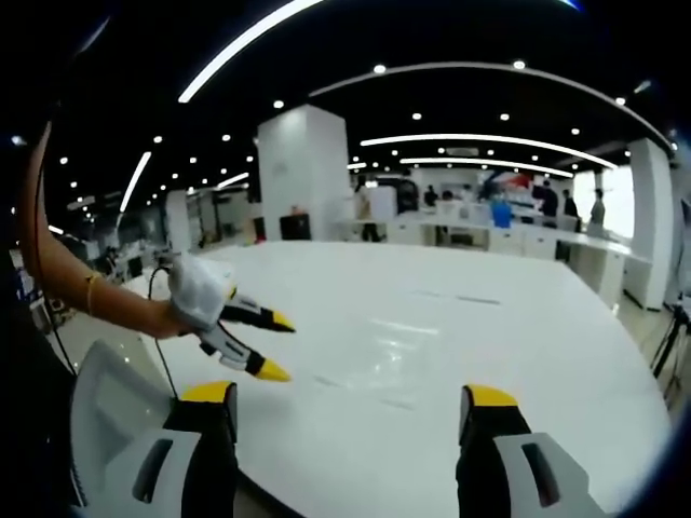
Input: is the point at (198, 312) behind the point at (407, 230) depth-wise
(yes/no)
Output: no
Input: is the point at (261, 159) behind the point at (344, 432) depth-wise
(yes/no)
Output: yes
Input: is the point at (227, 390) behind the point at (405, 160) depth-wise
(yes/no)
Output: no
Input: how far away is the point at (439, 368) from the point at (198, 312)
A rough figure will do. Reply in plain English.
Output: Straight-line distance, the point at (198, 312) to the point at (439, 368): 349 millimeters.
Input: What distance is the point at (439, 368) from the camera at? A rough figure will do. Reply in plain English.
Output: The point at (439, 368) has a depth from the camera of 328 millimeters.
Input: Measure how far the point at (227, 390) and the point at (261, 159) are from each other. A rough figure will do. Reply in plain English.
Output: The real-world distance between the point at (227, 390) and the point at (261, 159) is approximately 3264 millimeters.
